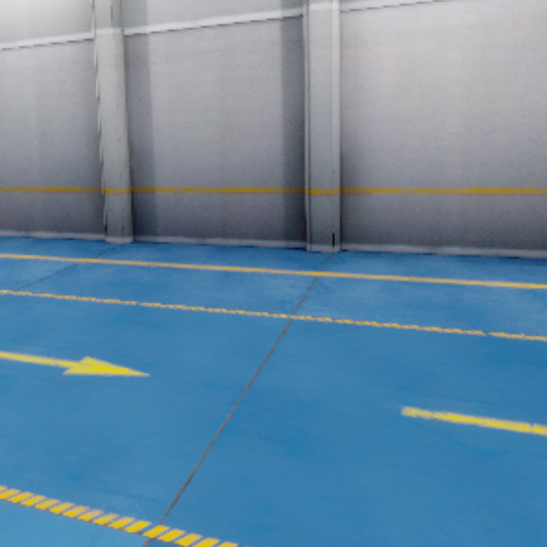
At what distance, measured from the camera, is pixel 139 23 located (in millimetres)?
10368

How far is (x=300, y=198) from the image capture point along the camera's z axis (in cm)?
1057

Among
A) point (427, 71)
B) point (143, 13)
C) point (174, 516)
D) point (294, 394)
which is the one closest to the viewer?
point (174, 516)

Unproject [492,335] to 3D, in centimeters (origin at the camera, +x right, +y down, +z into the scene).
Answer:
(215, 58, 666)

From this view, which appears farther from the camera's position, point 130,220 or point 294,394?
point 130,220

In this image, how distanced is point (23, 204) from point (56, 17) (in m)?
3.94

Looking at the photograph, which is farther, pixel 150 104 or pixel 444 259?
pixel 150 104

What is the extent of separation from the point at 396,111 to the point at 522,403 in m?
5.94

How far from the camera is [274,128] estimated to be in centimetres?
1035

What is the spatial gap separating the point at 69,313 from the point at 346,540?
474cm

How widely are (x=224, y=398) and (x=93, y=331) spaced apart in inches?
86.3

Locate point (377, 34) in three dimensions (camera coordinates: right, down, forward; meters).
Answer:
(1.63, -3.89, 9.61)

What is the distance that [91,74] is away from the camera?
10829 mm

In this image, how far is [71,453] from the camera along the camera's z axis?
4153 millimetres

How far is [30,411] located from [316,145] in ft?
22.4

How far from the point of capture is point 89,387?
5.17 m

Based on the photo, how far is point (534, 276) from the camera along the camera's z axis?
29.4 feet

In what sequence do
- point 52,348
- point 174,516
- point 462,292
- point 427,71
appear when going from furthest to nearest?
point 427,71, point 462,292, point 52,348, point 174,516

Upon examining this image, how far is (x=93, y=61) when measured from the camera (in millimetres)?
10756

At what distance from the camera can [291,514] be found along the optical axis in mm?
3683

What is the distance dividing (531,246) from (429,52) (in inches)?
133

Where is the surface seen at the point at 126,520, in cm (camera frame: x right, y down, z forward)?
(-88, 142, 353)

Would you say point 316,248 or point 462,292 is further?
point 316,248
